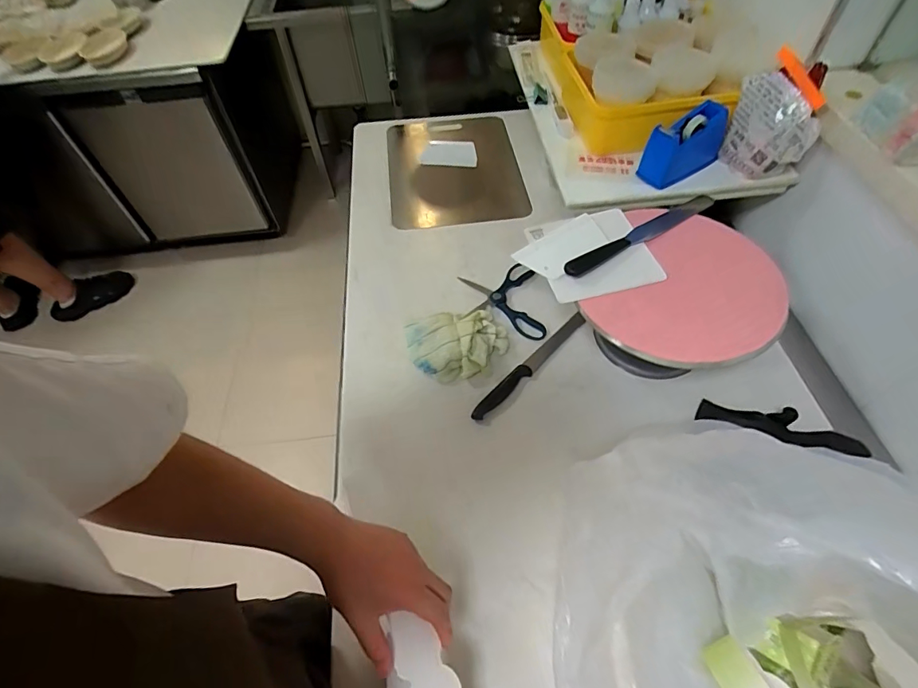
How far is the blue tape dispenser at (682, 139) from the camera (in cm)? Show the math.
Opposite edges: (636, 170), (727, 123)
Real size ≈ 16.7 cm
Apparent size = √((727 - 636)² + (170 - 123)²) = 102 px
Focal length ≈ 460 px
Depth = focal length · real size / apparent size = 460 · 16.7 / 102 = 75.3 cm
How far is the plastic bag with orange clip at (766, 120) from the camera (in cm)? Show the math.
Opposite edges: (791, 49), (748, 178)
Real size ≈ 21.4 cm
Apparent size = √((791 - 748)² + (178 - 49)²) = 136 px
Depth = focal length · real size / apparent size = 460 · 21.4 / 136 = 72.4 cm
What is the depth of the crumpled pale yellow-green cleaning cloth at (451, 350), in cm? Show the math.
Opposite edges: (407, 345), (509, 345)
Real size ≈ 16.9 cm
Apparent size = 509 - 407 = 102 px
Depth = focal length · real size / apparent size = 460 · 16.9 / 102 = 76.2 cm
